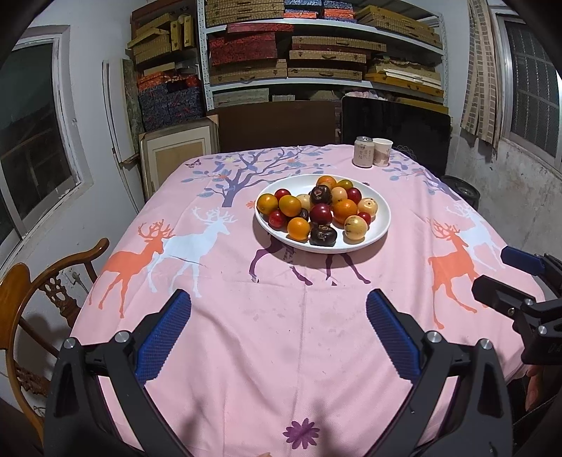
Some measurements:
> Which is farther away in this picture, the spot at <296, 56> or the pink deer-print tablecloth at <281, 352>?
The spot at <296, 56>.
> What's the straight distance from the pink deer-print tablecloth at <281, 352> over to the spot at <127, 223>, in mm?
Best guess: 1609 millimeters.
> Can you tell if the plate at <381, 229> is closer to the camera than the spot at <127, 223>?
Yes.
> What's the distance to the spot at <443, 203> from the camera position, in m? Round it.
It's 0.44 meters away.
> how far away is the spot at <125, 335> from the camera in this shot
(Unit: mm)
It's 61 millimeters away.
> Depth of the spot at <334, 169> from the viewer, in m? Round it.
About 0.61 meters.
